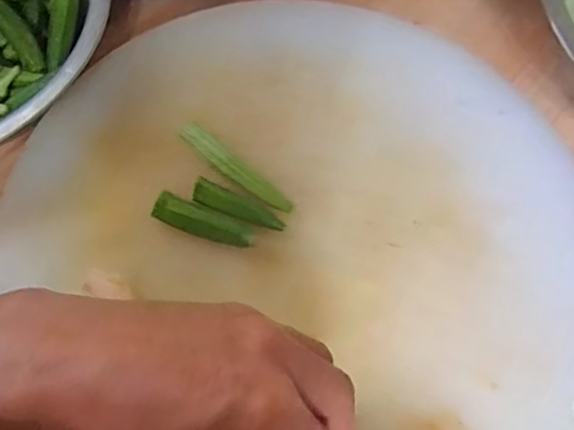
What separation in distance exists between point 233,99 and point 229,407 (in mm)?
269

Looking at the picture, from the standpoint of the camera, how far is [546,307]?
38.9cm

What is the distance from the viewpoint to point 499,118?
1.434ft

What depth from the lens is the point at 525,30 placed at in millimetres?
509

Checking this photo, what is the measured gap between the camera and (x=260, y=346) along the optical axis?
22.3cm

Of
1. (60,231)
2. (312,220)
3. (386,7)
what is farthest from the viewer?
(386,7)

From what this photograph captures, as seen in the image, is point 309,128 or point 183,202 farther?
point 309,128

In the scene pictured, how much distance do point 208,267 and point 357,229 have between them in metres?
0.108

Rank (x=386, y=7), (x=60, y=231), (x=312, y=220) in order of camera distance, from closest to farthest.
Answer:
(x=60, y=231) → (x=312, y=220) → (x=386, y=7)

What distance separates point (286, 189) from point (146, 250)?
4.35 inches

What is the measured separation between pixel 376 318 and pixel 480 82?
0.672 ft

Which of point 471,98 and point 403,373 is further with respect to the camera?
point 471,98

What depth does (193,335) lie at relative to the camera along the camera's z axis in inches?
8.77

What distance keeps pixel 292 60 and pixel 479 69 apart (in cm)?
14.6

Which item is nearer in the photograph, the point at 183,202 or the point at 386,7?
the point at 183,202

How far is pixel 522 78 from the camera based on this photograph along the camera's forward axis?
19.28 inches

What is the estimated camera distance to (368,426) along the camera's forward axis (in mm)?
352

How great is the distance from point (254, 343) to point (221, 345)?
0.043 feet

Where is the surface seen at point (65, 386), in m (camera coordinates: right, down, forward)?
(-0.082, 0.063, 0.201)

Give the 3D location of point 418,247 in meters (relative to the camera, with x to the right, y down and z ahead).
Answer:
(0.088, 0.021, 0.398)

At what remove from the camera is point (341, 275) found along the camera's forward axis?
0.390 metres

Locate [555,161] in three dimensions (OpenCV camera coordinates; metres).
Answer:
(0.193, -0.040, 0.429)

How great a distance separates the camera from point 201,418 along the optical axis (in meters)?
0.205
